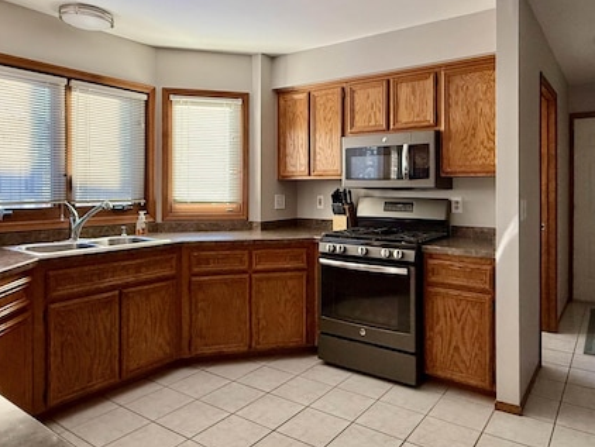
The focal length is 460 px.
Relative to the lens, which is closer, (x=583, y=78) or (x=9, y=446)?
(x=9, y=446)

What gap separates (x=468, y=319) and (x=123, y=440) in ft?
6.51

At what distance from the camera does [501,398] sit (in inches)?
105

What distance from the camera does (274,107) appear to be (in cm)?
408

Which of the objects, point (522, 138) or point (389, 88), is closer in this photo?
point (522, 138)

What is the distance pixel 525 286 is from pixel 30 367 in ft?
9.03

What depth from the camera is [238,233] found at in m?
3.79

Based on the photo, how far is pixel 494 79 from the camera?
2.91 m

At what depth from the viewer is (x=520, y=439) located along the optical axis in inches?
93.2

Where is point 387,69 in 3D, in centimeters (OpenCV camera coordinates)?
(68, -116, 336)

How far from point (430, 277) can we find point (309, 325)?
1051 mm

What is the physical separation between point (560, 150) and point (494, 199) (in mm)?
1510

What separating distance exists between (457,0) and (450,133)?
859 millimetres

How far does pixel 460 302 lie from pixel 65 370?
2.30 meters

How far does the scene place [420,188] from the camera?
10.7ft

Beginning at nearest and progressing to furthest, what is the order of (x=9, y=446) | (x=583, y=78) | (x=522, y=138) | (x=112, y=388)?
1. (x=9, y=446)
2. (x=522, y=138)
3. (x=112, y=388)
4. (x=583, y=78)

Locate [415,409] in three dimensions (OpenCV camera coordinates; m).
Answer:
(0.68, 1.05, 2.71)

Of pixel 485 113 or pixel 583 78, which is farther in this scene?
pixel 583 78

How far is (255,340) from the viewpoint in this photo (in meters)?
3.49

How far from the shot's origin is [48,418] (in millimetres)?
2725

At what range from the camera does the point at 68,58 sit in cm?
328

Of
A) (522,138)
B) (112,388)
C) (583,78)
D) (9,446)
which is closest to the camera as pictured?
(9,446)

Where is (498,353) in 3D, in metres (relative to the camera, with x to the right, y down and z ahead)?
(1.16, 0.73, 2.67)
